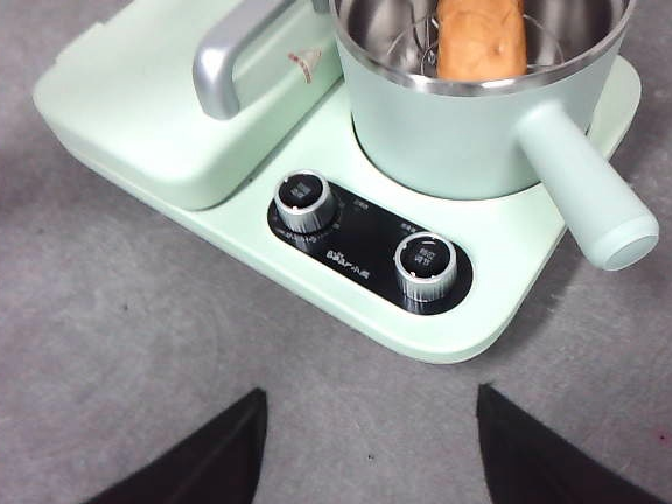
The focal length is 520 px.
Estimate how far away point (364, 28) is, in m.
0.32
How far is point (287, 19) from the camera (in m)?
0.35
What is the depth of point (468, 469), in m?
0.30
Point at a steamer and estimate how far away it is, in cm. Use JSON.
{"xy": [453, 118], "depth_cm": 26.2}
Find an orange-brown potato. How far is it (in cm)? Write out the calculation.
Pixel: (482, 39)
Opposite edges: (439, 40), (526, 40)
Apparent size = 526 − 439 = 87 px
Physical size ≈ 4.7 cm
Distance = focal length × physical size ÷ apparent size = 520 × 4.7 ÷ 87 = 28.1 cm
